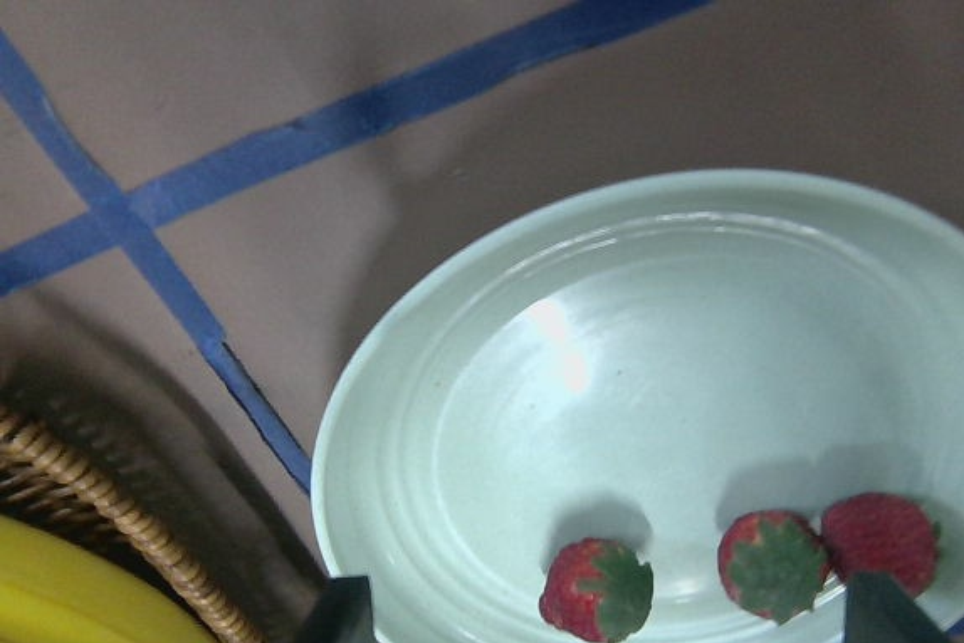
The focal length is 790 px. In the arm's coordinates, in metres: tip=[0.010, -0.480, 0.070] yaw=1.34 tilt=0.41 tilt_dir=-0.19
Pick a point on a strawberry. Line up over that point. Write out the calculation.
Strawberry: at (598, 588)
Where the gripper would land: (592, 405)
Gap right in the image ~ 0.001 m
Gap up in the image ~ -0.058 m
Image right, in the arm's axes = (cos(yaw), sin(yaw)) = (cos(1.34), sin(1.34)) = (0.229, 0.973)
Image up, in the arm's axes = (-sin(yaw), cos(yaw)) = (-0.973, 0.229)
Move = gap right * image right + gap up * image up = 0.001 * (0.229, 0.973) + (-0.058) * (-0.973, 0.229) = (0.057, -0.012) m
Goal = tip + move = (0.010, -0.480) + (0.057, -0.012) = (0.067, -0.492) m
Distance to move = sqrt(0.057**2 + (-0.012)**2) = 0.058 m
Lined up before the move (within 0.02 m)? 0.058 >= 0.02, so no
